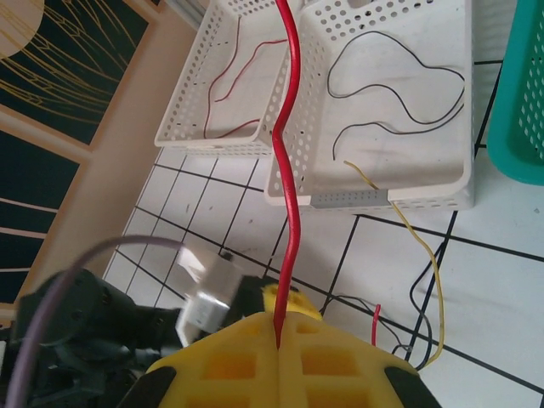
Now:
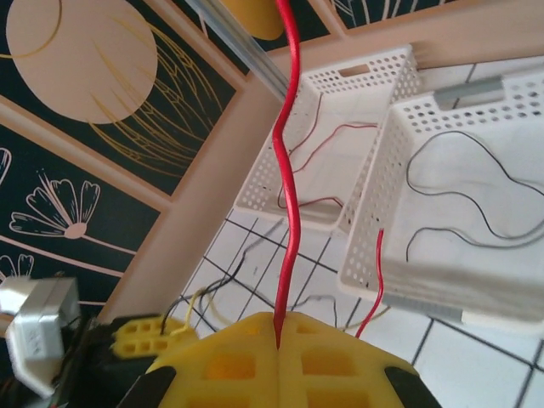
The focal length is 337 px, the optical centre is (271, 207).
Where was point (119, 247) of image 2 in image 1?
[37, 206]
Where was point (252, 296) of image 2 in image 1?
[185, 233]
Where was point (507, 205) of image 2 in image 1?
[421, 93]
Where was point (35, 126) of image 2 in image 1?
out of view
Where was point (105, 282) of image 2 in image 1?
[27, 246]
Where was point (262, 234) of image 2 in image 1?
[191, 171]
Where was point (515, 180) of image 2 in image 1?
[430, 67]
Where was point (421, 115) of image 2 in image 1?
[333, 17]
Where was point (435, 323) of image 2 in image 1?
[361, 218]
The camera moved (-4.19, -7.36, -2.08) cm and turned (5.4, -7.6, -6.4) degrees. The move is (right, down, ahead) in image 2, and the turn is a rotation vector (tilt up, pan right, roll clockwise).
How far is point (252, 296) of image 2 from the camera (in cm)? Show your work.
Same point in image 1: (185, 233)
Lens distortion: small
Without the rotation = (185, 233) rotated by (-5.4, 7.6, 6.4) degrees = (227, 257)
Parallax in y = 257 - 296 = -39 px
Pixels from centre = 257 - 207 = 50 px
Depth = (focal length · move down - pixels from centre · move ahead) / parallax = (337 · (-7.36) - 50 · (-2.08)) / (-39) = (-2480.32 - (-104)) / (-39) = -2376.32 / (-39) = 60.9 cm
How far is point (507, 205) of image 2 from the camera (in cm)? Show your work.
Same point in image 1: (421, 93)
Lens distortion: small
Without the rotation = (421, 93) rotated by (-5.4, 7.6, 6.4) degrees = (484, 141)
Parallax in y = 141 - 205 = -64 px
Pixels from centre = 141 - 207 = -66 px
Depth = (focal length · move down - pixels from centre · move ahead) / parallax = (337 · (-7.36) - (-66) · (-2.08)) / (-64) = (-2480.32 - 137.28) / (-64) = -2617.6 / (-64) = 40.9 cm
